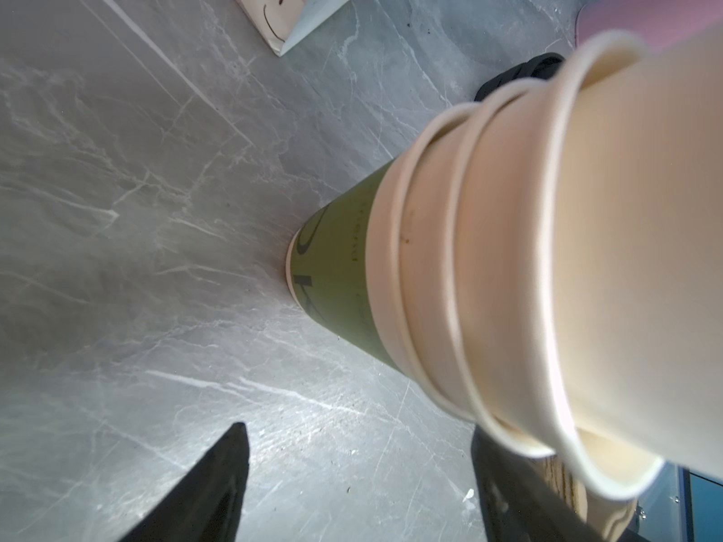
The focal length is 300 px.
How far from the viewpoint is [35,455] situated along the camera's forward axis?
0.391 feet

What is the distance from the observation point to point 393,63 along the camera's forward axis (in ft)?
0.69

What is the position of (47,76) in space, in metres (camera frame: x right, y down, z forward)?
(-0.125, -0.073, 0.120)

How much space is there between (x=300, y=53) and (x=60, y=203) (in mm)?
137

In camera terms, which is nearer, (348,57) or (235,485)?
(235,485)

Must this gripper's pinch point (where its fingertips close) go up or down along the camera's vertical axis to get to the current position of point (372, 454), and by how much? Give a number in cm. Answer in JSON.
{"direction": "down", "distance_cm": 6.4}

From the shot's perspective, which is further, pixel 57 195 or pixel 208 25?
pixel 208 25

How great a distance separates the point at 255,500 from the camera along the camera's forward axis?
0.533 feet

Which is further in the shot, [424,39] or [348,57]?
[424,39]

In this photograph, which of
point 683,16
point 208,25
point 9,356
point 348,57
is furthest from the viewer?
point 683,16

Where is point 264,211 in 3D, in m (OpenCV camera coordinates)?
(-0.053, -0.030, 0.164)

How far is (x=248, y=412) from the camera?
16.1cm

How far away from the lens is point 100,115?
129mm

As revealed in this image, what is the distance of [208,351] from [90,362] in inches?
1.73

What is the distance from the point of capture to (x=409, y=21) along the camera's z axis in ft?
0.71

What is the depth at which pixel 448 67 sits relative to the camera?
0.24 m

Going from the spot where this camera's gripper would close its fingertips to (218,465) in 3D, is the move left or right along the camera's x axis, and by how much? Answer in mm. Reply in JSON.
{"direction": "left", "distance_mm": 36}

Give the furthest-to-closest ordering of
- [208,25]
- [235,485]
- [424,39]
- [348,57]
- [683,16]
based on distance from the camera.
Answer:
1. [683,16]
2. [424,39]
3. [348,57]
4. [208,25]
5. [235,485]

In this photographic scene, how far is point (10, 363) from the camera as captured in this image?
0.12m

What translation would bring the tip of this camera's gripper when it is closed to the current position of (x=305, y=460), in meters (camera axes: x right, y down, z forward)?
(-0.033, 0.053, 0.081)

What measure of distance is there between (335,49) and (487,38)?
0.16 meters

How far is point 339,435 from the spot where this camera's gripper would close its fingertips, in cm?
10.4

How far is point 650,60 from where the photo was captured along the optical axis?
50 mm

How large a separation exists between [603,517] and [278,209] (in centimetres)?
33.4

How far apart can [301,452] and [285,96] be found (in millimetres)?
190

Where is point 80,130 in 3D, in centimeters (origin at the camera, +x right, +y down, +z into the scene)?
(-11.6, -5.4, 12.5)

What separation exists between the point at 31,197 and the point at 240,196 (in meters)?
0.08
